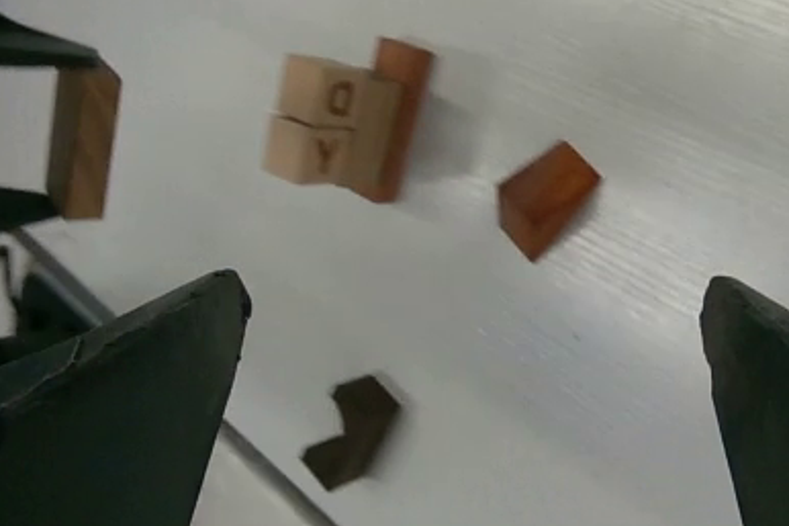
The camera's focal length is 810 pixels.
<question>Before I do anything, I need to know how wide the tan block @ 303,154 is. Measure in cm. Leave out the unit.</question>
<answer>2.8</answer>
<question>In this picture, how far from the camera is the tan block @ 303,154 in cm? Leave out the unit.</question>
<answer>39.7</answer>
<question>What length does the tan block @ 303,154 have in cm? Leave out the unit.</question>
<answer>4.2</answer>
